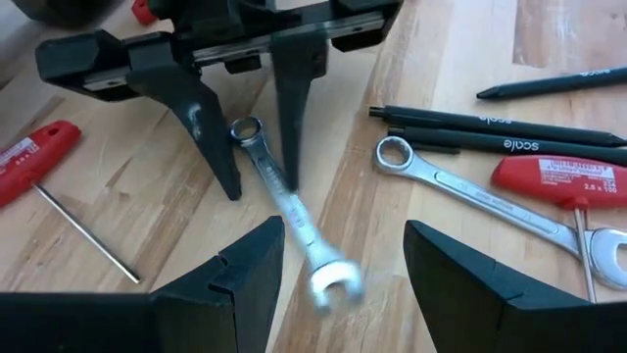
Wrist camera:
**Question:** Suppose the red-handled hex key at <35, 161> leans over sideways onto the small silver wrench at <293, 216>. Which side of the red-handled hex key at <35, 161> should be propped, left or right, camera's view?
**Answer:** Right

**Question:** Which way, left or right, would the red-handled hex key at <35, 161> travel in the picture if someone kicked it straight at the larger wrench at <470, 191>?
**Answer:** Right

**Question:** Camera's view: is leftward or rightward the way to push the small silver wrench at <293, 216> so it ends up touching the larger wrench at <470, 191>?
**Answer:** Rightward

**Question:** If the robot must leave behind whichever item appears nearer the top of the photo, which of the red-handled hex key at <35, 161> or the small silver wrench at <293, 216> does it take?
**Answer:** The small silver wrench

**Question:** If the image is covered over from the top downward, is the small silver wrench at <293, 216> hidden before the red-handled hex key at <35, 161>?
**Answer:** No

